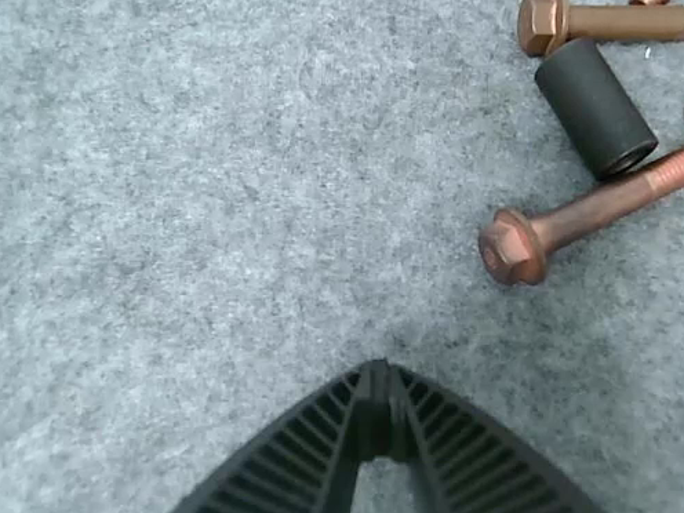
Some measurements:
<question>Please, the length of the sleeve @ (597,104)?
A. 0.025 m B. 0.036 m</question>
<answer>B.</answer>
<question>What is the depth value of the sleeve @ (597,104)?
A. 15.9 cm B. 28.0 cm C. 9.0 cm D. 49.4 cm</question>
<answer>A.</answer>
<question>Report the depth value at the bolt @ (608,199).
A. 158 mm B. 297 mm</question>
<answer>A.</answer>
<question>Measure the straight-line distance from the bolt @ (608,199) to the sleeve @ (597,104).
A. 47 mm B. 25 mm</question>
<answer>B.</answer>
